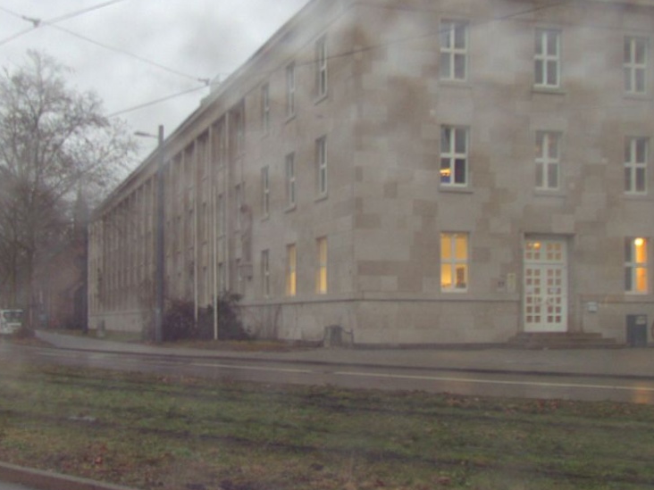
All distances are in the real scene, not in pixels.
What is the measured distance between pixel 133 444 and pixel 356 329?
2033 centimetres

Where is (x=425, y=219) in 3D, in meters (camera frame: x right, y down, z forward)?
(3.18, -0.81, 30.53)

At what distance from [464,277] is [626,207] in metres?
6.02

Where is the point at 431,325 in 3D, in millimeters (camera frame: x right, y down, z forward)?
(3399, 2624, 30330)

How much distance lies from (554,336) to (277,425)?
2128 cm

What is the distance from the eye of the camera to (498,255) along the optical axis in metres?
31.5

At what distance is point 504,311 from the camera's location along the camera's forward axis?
31387 millimetres

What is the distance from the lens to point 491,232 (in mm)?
31483

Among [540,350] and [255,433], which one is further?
[540,350]

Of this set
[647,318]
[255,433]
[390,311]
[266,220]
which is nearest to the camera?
[255,433]

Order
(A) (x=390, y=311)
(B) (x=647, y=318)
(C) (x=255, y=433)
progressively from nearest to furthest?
(C) (x=255, y=433) < (A) (x=390, y=311) < (B) (x=647, y=318)

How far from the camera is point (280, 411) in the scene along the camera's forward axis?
12.9 meters

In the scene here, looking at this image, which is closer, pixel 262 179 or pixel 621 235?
pixel 621 235

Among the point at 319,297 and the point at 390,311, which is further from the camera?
the point at 319,297

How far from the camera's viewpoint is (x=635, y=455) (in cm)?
910

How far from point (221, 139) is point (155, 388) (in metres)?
31.8

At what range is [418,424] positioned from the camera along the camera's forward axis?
37.8 ft

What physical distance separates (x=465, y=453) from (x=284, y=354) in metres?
20.5

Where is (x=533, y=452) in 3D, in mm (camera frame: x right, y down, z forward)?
(1980, 1981, 8972)

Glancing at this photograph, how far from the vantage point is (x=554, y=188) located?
3283cm

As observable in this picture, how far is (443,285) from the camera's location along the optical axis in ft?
101

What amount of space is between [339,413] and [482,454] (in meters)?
4.46

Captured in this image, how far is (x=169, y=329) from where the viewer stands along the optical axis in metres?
37.7
